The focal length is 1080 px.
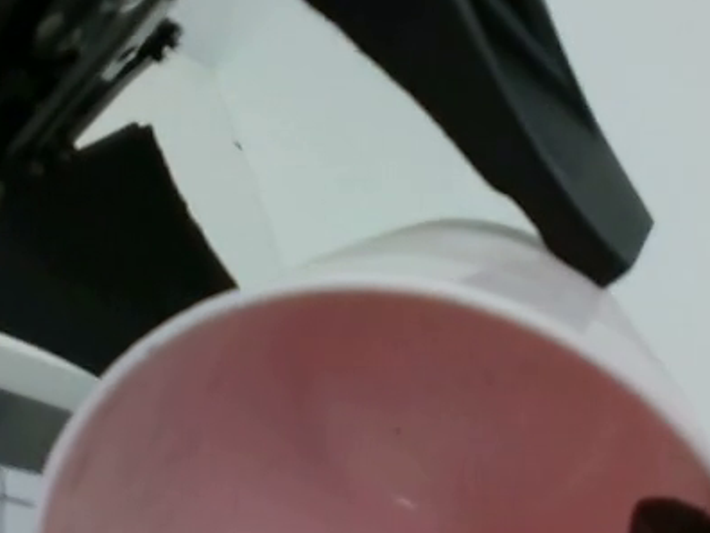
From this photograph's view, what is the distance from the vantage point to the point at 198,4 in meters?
1.21

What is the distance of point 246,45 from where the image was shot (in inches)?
43.89

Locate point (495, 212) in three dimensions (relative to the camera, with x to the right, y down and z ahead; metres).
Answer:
(0.099, -0.038, 0.771)

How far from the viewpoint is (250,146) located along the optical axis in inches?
41.55

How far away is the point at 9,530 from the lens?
0.59 metres

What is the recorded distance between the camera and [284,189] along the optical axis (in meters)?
0.99

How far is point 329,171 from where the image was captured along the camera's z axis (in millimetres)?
940

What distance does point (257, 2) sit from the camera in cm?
111.8

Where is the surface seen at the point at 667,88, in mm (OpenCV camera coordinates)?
(189, -108, 676)

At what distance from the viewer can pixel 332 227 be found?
35.88 inches

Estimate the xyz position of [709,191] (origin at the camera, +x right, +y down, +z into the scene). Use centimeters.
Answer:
(20.0, -4.3, 63.5)

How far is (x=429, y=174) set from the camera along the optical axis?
2.719 feet

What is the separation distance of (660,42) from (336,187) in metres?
0.32
